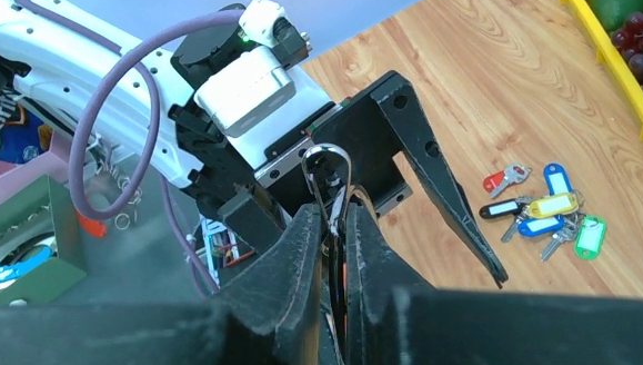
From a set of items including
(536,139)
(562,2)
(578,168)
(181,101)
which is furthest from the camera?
(562,2)

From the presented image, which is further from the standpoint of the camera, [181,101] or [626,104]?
[626,104]

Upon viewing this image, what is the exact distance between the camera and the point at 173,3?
0.71m

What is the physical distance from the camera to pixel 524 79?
60.8 cm

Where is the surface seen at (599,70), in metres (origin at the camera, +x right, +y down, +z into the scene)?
(0.344, -0.138, 0.572)

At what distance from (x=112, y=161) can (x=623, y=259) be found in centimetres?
76.5

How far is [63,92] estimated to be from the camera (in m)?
0.45

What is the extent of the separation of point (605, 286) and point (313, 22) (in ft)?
1.90

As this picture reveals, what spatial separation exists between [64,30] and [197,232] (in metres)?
0.36

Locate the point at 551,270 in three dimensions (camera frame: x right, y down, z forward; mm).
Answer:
(232, 89, 478)

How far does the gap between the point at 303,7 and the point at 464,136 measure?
0.36 m

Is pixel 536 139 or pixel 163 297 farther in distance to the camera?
pixel 163 297

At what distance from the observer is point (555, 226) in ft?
1.61

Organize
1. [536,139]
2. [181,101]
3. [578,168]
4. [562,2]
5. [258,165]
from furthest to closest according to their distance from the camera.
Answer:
[562,2]
[536,139]
[578,168]
[181,101]
[258,165]

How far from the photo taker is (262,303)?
0.250 feet

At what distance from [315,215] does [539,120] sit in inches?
20.49

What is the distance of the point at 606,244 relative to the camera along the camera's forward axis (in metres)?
0.47

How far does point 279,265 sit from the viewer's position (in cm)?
9.5

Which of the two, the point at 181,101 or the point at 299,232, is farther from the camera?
the point at 181,101

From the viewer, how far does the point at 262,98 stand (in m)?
0.22

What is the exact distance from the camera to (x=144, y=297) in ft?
2.16

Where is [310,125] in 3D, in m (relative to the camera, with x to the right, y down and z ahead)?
(-0.006, -0.032, 0.264)

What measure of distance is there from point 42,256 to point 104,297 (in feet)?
0.48
